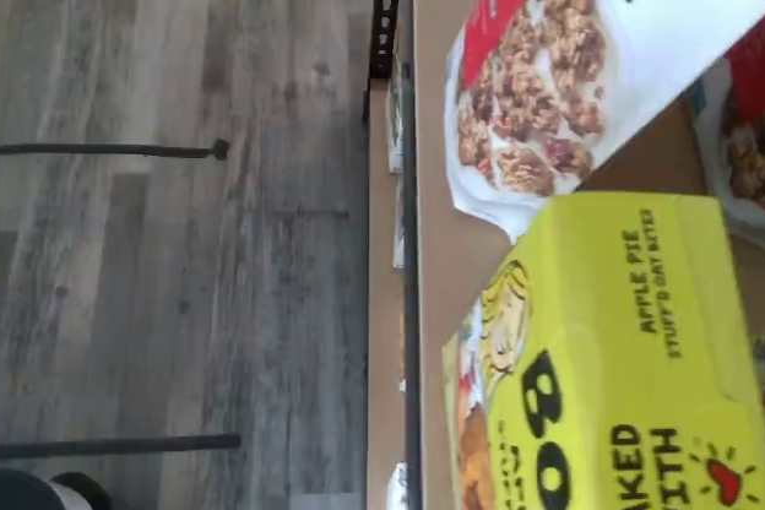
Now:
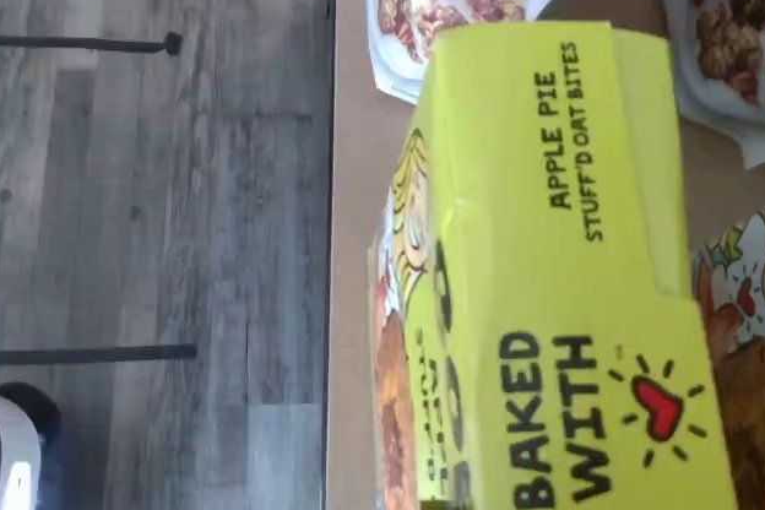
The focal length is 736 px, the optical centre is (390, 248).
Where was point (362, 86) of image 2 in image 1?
[441, 206]
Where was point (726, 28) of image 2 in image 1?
[753, 158]
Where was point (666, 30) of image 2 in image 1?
[699, 156]
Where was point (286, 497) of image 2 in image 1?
out of view
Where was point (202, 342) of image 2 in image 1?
[246, 432]
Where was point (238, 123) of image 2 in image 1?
[281, 221]
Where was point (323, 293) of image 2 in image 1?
[361, 383]
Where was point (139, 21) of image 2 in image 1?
[190, 129]
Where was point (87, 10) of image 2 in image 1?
[142, 119]
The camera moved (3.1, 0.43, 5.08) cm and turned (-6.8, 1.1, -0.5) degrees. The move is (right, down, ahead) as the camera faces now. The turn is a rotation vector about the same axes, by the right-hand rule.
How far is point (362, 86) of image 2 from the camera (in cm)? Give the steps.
Same point in image 1: (441, 206)
Lens distortion: small
With the camera's turn undone = (441, 206) rotated by (6.8, -1.1, 0.5) degrees = (428, 118)
Parallax in x = 428 − 362 = 66 px
Pixels from centre = 428 − 390 = 38 px
Depth = (focal length × move right − pixels from centre × move ahead) ÷ parallax = (736 × 3.1 − 38 × 5.08) ÷ 66 = (2281.6 − 193.04) ÷ 66 = 2088.56 ÷ 66 = 31.6 cm
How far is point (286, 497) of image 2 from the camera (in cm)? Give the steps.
Same point in image 1: out of view, so can't triangulate
Estimated depth ≈ 92.9 cm
